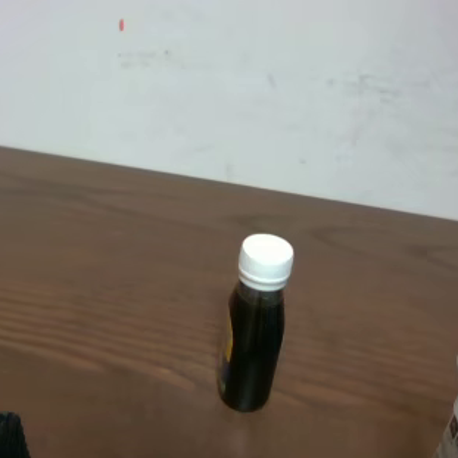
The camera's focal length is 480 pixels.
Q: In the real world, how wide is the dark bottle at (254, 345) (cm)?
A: 3.2 centimetres
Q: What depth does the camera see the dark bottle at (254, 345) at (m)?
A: 0.280 metres
